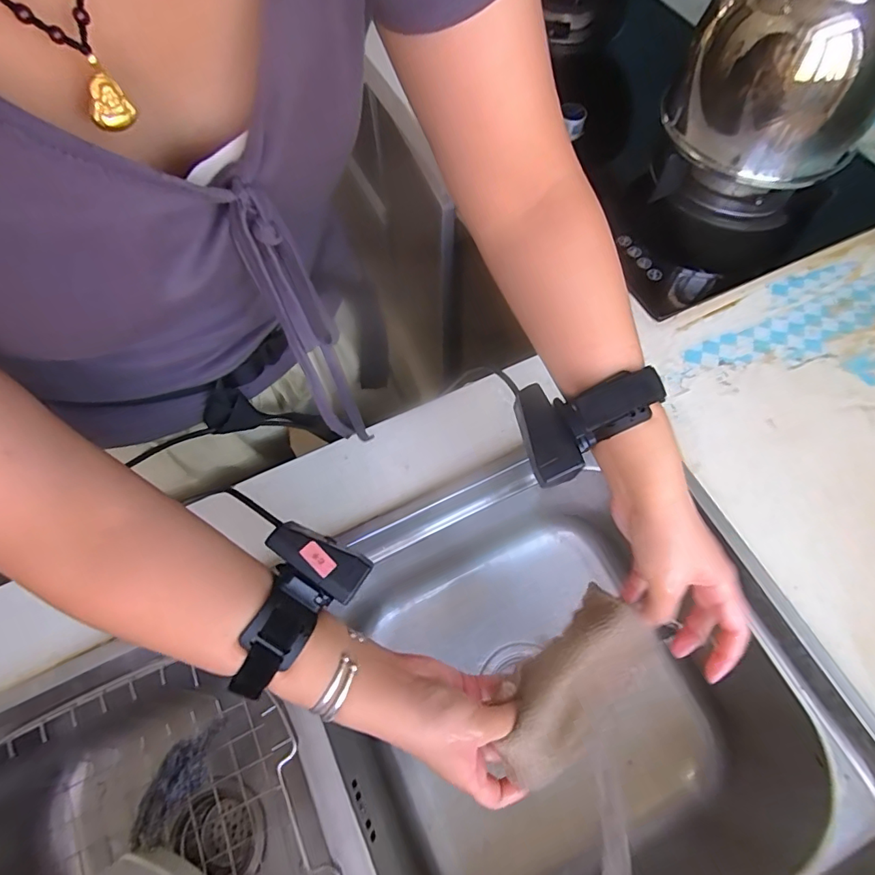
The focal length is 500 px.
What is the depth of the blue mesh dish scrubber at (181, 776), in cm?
46.3
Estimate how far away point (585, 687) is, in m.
0.344
